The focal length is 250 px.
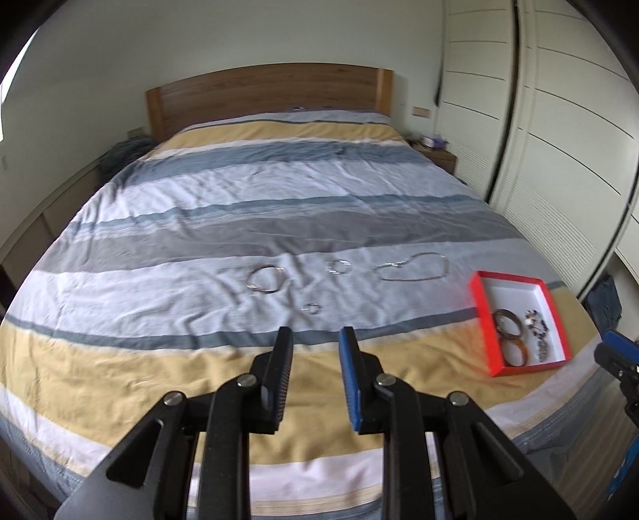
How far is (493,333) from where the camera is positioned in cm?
31.0

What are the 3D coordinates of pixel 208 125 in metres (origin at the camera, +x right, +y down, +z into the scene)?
(-0.674, -0.898, 1.230)

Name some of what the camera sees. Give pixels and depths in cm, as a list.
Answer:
- bedspread (224, 192): 70.5 cm

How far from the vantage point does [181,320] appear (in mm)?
354

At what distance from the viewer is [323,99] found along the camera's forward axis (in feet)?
4.85

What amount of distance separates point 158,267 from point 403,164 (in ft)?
3.29

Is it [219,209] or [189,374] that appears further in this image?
[219,209]

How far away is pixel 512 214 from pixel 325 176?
1.25m

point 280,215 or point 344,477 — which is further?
point 280,215

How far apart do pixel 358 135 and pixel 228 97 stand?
0.98m

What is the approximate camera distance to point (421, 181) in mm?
825

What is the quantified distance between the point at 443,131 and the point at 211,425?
7.549ft

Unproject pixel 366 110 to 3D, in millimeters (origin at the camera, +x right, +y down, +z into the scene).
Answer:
(360, -1130, 1461)

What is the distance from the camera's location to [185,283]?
16.32 inches

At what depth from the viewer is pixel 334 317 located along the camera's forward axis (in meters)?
0.38

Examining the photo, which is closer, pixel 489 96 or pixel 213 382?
pixel 213 382

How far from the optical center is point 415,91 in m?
1.52

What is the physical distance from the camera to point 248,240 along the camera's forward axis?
0.51 m
